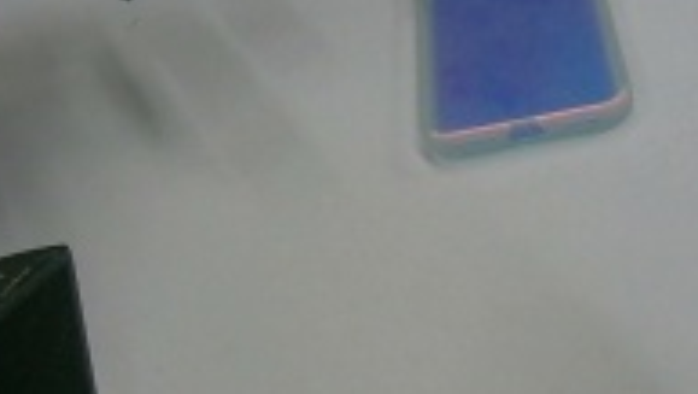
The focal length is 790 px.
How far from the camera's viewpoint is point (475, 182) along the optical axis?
26.6cm

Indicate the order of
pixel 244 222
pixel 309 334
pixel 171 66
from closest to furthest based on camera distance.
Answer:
pixel 309 334
pixel 244 222
pixel 171 66

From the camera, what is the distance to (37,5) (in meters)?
0.461

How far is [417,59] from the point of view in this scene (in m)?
0.321

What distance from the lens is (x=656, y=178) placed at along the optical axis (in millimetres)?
240

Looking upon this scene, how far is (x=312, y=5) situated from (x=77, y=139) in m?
0.121

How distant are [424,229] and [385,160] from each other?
0.039 metres

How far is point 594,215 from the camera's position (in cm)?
23.9

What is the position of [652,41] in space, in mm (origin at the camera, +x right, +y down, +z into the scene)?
(110, -56, 283)

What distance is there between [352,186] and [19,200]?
15.2cm

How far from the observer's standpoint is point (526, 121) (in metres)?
0.273

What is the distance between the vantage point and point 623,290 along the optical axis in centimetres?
21.6

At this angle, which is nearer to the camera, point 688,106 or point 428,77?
point 688,106

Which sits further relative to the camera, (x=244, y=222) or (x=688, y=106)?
(x=244, y=222)

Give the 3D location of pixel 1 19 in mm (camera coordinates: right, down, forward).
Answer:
(-188, -95, 462)

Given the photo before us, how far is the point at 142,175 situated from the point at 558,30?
0.174 meters

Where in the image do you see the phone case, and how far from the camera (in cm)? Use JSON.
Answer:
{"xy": [518, 23], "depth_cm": 31.5}

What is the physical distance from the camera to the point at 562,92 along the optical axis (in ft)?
0.919
